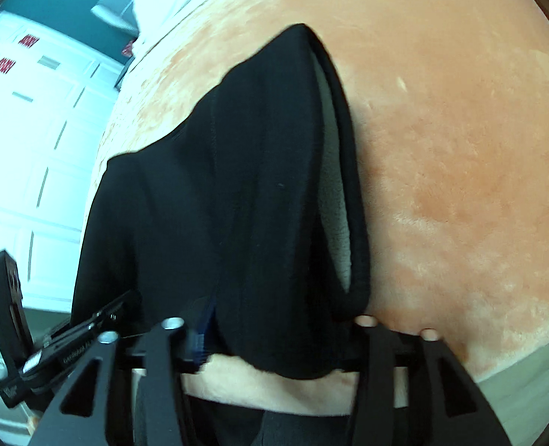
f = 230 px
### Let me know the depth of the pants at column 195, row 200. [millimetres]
Roughly 176mm

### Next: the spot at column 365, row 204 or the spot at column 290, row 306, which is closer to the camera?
The spot at column 290, row 306

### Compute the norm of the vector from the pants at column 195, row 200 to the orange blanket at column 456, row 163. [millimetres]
Roughly 188mm

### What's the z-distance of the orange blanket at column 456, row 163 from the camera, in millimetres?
Roughly 101mm

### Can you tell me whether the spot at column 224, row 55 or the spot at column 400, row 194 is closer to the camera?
The spot at column 400, row 194

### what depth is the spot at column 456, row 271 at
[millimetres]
Roughly 94mm

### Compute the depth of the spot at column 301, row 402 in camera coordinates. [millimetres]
Roughly 125mm

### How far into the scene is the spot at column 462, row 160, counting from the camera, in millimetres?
Roughly 99mm

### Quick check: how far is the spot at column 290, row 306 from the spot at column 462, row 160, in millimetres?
Roughly 128mm

